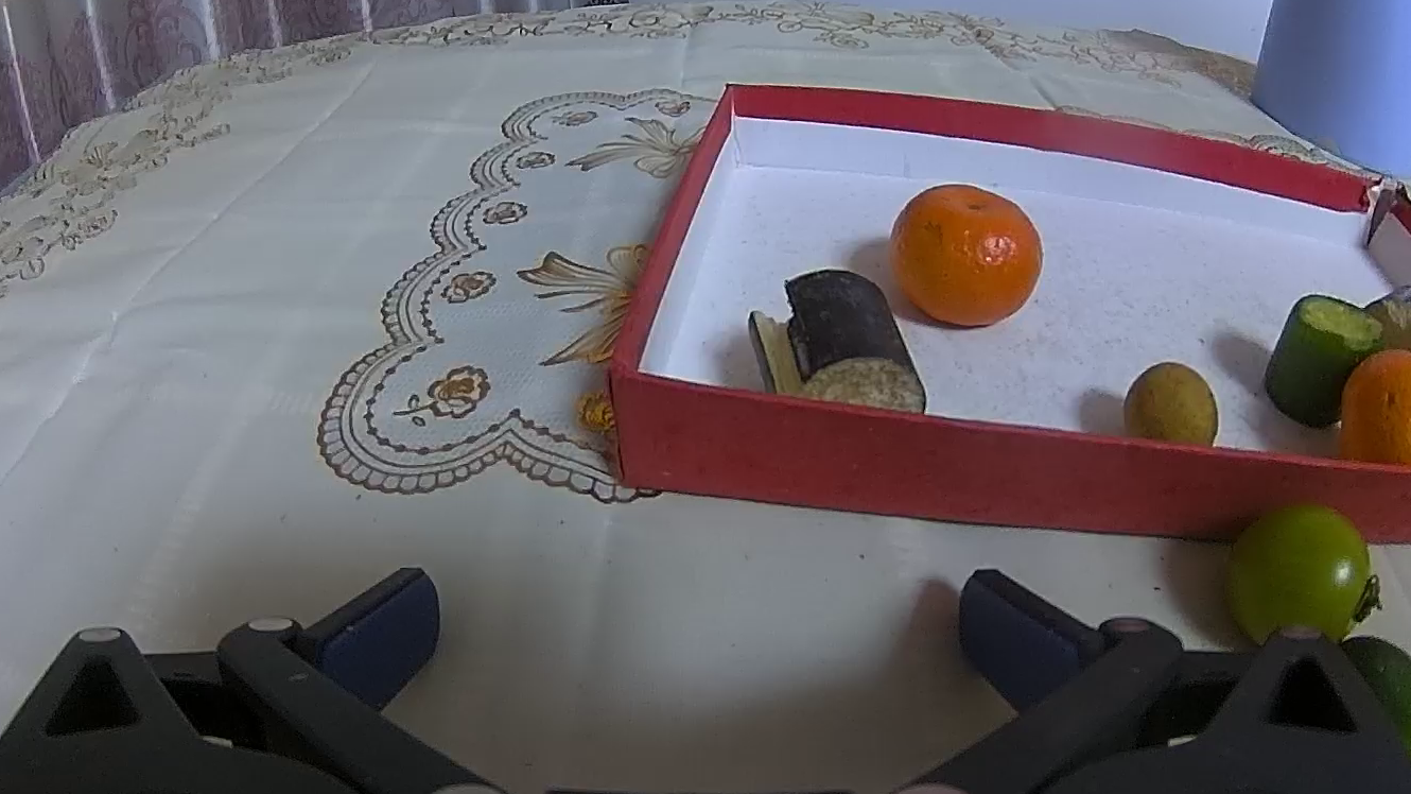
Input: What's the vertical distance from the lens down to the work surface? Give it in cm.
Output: approx. 13.3 centimeters
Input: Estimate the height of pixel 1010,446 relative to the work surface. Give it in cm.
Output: approx. 2.8 centimeters
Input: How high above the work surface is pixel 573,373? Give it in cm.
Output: approx. 0.0 centimeters
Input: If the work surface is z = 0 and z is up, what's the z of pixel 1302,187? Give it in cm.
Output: approx. 2.6 centimeters
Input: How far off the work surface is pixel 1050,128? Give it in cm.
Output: approx. 2.9 centimeters
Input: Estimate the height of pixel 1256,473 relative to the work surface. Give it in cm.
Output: approx. 2.8 centimeters
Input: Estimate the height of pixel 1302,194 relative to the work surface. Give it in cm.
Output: approx. 2.3 centimeters
